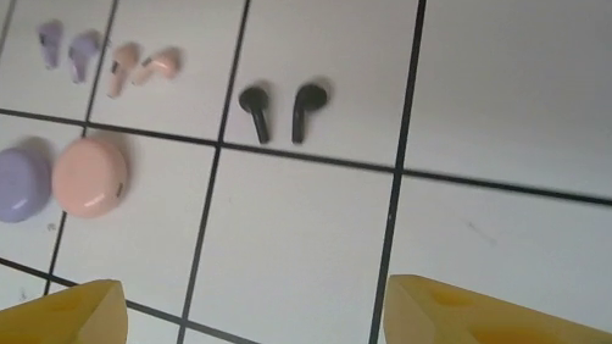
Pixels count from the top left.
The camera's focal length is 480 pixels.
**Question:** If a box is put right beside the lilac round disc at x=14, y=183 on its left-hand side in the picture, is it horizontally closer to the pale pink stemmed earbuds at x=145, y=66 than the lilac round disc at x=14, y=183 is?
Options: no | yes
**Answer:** no

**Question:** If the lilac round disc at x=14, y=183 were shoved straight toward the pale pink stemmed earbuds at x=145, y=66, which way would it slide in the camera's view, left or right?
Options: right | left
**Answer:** right

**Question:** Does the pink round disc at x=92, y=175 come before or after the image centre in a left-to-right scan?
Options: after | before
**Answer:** before

